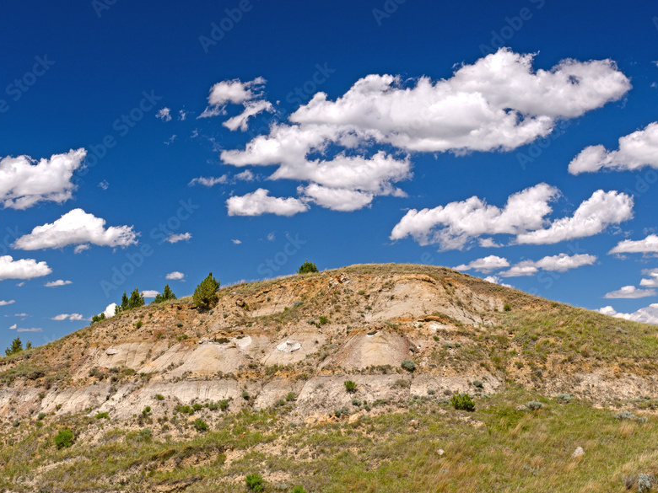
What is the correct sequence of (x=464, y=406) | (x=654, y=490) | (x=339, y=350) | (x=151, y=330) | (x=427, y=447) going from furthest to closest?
(x=151, y=330) → (x=339, y=350) → (x=464, y=406) → (x=427, y=447) → (x=654, y=490)

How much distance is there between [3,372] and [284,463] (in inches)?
1389

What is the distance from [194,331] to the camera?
48017 mm

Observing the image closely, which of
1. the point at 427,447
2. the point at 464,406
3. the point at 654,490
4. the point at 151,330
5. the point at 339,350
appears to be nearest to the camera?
the point at 654,490

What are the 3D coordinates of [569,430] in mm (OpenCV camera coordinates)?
(13973, 10748, 26830)

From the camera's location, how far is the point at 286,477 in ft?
82.8

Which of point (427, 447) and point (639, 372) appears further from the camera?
point (639, 372)

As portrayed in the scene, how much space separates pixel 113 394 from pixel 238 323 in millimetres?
12813

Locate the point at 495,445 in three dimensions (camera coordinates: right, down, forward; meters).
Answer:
(9.24, 11.08, 25.60)

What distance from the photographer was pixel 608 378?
114 feet

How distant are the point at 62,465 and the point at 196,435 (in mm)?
8721

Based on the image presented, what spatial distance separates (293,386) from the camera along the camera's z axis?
3833 cm

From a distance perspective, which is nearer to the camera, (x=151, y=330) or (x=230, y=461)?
(x=230, y=461)

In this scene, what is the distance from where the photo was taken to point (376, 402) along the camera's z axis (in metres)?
33.6

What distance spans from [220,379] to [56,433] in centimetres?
1296

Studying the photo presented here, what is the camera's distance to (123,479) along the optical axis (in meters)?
28.6

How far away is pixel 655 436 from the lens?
24295 mm

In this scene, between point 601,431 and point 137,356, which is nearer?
point 601,431

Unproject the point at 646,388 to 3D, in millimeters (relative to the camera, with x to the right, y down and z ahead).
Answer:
(23327, 10462, 33791)

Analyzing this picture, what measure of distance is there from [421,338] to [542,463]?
17887 millimetres

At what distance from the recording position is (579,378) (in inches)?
1389

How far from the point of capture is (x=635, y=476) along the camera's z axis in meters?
19.6

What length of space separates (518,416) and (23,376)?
4439 centimetres
